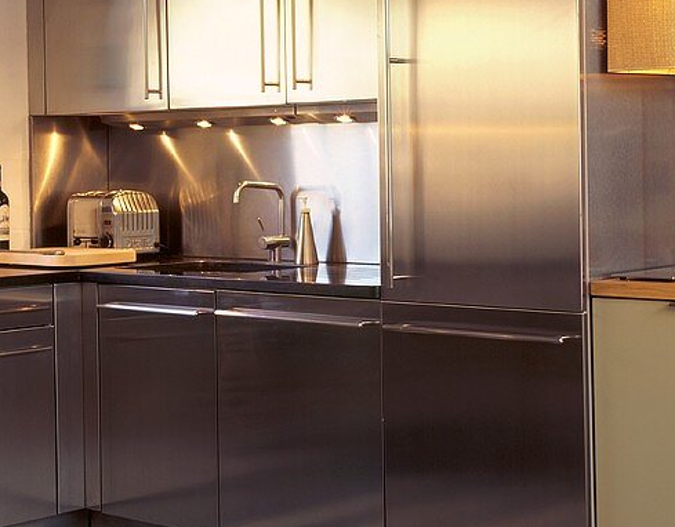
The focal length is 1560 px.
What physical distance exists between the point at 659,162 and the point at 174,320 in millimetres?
1616

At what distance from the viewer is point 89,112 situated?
219 inches

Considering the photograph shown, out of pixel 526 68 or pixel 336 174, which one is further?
pixel 336 174

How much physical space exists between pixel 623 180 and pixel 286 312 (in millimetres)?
1108

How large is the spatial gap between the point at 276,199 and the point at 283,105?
1.73 feet

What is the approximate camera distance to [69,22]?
5.60 m

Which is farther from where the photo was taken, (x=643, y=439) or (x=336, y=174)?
(x=336, y=174)

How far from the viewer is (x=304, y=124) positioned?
5252 millimetres

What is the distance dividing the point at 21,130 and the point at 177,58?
846 mm

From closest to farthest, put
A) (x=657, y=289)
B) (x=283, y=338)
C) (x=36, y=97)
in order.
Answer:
(x=657, y=289), (x=283, y=338), (x=36, y=97)

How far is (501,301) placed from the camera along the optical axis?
13.2 ft

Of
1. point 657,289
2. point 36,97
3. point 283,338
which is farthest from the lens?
point 36,97

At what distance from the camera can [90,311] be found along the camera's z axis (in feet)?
16.9

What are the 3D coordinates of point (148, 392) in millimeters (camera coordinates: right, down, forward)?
(-602, 411, 4973)

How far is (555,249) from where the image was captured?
3.89 metres

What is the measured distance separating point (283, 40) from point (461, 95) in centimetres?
95

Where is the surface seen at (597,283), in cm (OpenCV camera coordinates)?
(64, 5, 385)

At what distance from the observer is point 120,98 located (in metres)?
5.43

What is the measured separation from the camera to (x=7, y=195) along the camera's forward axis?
5.69 m

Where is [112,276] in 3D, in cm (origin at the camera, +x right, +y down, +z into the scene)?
(-73, 4, 508)

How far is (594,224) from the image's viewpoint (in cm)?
387

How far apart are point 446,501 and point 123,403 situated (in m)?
1.35

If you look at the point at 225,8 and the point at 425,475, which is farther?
the point at 225,8
